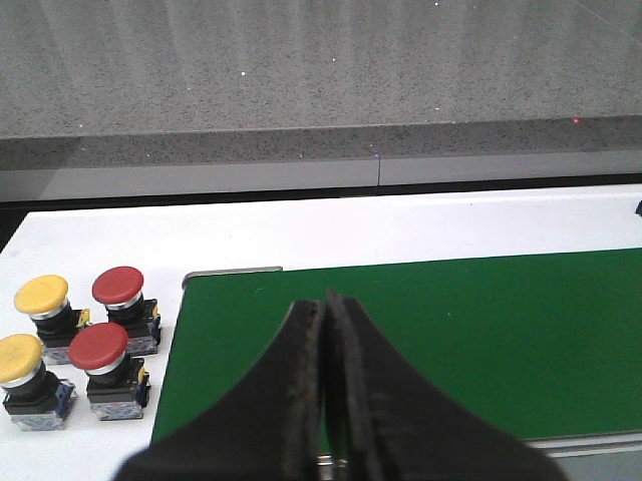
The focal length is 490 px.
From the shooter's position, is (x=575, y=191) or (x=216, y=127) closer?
(x=216, y=127)

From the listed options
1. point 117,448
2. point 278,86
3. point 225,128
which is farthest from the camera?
point 278,86

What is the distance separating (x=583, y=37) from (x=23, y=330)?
785 millimetres

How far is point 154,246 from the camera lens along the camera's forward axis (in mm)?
527

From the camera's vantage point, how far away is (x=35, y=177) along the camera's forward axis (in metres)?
0.56

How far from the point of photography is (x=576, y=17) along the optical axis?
0.79m

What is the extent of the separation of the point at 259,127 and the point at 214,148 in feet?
0.19

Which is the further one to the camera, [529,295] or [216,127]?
[216,127]

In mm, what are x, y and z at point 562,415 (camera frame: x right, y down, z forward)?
(143, 117, 295)

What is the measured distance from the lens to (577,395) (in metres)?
0.30

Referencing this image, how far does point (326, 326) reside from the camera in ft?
0.36

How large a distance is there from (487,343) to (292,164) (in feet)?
0.99

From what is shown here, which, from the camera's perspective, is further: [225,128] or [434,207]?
[434,207]

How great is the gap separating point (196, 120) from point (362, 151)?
0.19m

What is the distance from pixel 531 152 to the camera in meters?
0.56

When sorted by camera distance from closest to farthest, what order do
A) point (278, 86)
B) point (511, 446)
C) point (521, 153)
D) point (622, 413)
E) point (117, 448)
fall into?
point (511, 446), point (622, 413), point (117, 448), point (521, 153), point (278, 86)

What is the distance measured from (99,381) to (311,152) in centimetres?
31.0

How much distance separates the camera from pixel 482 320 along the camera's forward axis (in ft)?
1.16

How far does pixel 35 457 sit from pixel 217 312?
16.1 centimetres

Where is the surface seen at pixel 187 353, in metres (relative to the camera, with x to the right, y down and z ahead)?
(-0.092, 0.092, 0.337)

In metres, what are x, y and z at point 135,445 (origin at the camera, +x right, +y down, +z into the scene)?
(-0.134, 0.164, 0.357)

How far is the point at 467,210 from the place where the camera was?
1.835 feet

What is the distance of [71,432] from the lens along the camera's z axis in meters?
0.36
